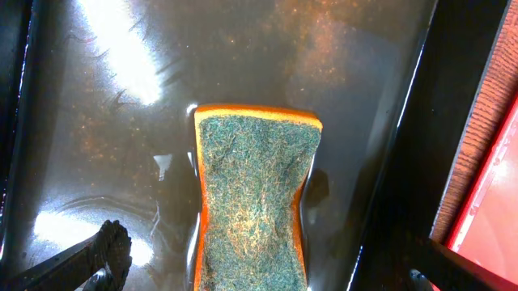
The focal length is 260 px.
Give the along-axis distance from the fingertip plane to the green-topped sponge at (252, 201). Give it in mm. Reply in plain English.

Moving straight along its axis, the tool tip reaches the level of the green-topped sponge at (252, 201) after 22 mm.

